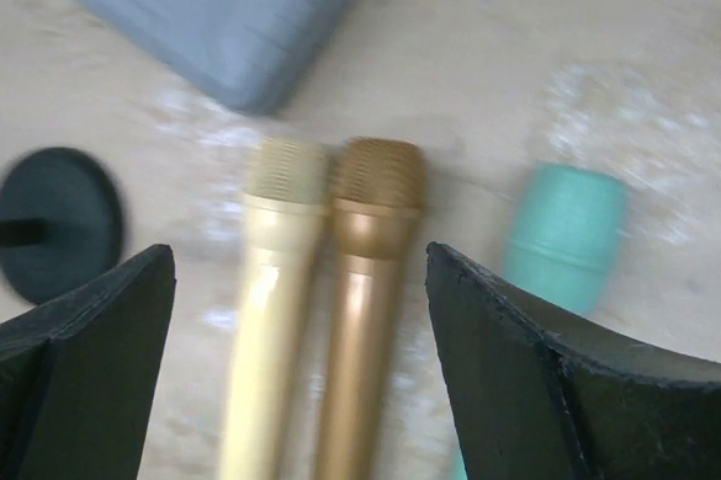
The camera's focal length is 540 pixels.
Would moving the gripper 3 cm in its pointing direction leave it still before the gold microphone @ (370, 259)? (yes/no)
yes
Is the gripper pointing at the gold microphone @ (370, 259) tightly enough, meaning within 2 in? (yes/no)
no
